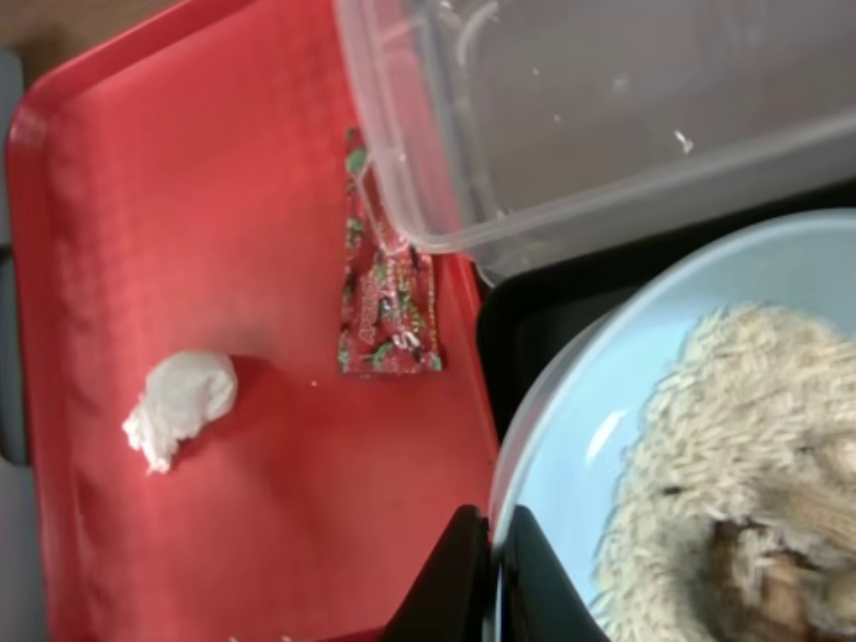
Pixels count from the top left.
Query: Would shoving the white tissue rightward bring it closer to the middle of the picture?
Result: yes
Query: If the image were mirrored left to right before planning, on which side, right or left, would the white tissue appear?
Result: right
